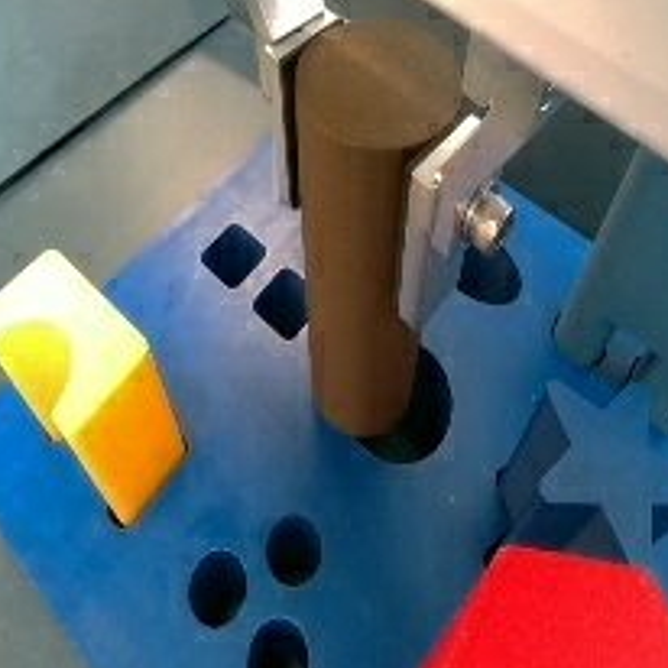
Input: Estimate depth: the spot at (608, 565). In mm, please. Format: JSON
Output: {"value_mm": 72}
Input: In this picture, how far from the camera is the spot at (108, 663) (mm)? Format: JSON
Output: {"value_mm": 155}
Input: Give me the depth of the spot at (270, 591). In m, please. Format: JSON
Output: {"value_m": 0.165}
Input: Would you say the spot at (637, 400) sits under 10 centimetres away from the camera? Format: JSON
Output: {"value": false}
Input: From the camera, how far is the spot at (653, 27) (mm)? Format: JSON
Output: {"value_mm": 60}
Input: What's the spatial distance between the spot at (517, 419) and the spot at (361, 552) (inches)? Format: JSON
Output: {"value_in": 2.9}
